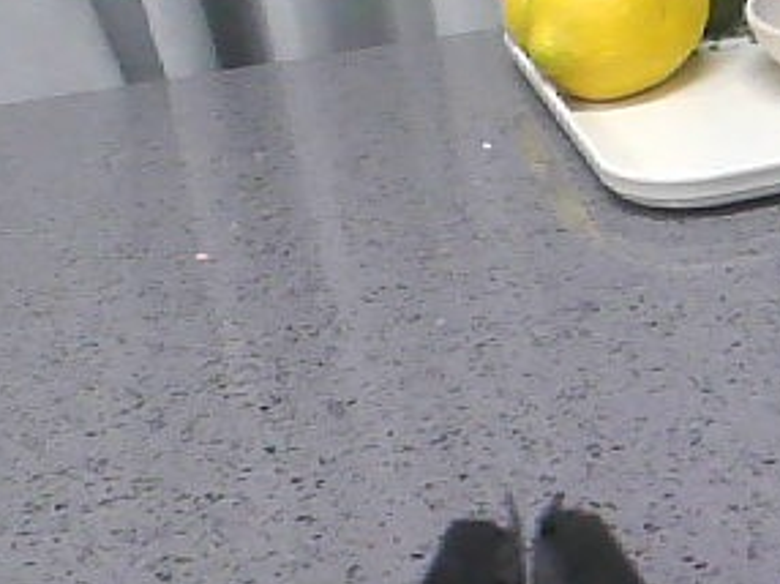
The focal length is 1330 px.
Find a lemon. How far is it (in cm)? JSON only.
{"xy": [617, 4], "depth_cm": 50.7}
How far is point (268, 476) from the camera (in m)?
0.31
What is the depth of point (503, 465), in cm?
29.3
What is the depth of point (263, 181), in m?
0.51
